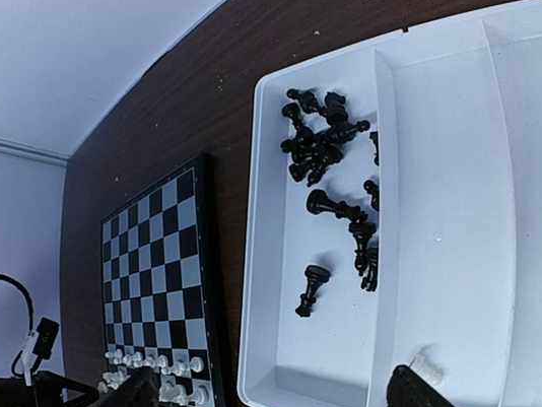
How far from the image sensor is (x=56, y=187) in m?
0.808

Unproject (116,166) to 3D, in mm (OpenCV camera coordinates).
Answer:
(-271, -64, 560)

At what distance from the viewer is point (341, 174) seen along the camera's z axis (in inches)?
10.18

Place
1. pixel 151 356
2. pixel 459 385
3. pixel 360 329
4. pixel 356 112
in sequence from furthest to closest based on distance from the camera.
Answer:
1. pixel 151 356
2. pixel 356 112
3. pixel 360 329
4. pixel 459 385

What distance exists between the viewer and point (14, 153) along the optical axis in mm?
736

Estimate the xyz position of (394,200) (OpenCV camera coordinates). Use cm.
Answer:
(8.2, -0.2, 21.9)

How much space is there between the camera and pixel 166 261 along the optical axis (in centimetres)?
37.4

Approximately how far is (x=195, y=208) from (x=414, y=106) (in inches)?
9.23

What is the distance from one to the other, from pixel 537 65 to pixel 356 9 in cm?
17.0

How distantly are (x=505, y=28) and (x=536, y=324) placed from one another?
18.6 cm

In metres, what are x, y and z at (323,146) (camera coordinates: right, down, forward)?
(0.039, -0.043, 0.256)

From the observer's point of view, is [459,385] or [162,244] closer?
[459,385]

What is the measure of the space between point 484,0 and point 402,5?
72 mm

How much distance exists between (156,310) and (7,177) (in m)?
0.676

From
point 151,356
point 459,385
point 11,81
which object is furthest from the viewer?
point 11,81

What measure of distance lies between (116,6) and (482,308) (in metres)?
0.574

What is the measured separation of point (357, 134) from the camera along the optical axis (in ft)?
0.830

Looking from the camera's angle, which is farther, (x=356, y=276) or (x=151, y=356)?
(x=151, y=356)

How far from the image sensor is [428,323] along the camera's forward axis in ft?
0.645

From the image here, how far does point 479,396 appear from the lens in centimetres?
16.3

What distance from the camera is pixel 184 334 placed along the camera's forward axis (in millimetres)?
336

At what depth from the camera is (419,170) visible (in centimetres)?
21.9

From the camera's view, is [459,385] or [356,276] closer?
[459,385]
